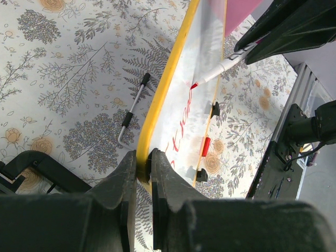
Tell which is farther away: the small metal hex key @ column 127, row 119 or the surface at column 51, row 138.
small metal hex key @ column 127, row 119
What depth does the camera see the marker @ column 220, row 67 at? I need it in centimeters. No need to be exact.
22
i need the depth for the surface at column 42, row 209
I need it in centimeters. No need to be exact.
3
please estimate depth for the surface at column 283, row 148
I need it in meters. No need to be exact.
0.58
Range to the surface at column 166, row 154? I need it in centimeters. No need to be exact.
18
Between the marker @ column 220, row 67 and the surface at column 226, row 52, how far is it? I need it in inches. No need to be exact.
16
